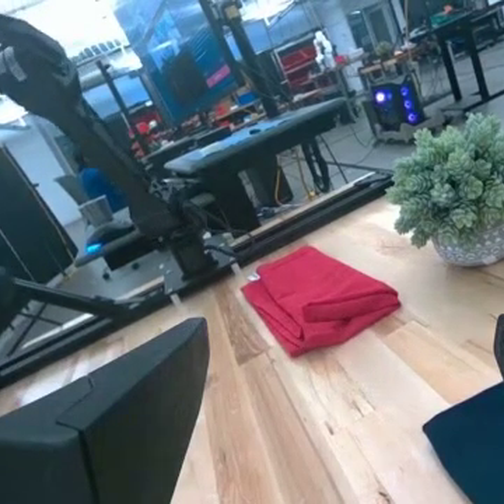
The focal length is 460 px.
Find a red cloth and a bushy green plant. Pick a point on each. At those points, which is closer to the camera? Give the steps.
Red cloth: pixel (318, 301), depth ~ 46.7 cm
Bushy green plant: pixel (462, 191), depth ~ 40.1 cm
Depths: 40.1 < 46.7
Closer to the camera: bushy green plant
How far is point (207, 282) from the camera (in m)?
0.744
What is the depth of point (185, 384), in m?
0.090
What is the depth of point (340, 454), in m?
0.322
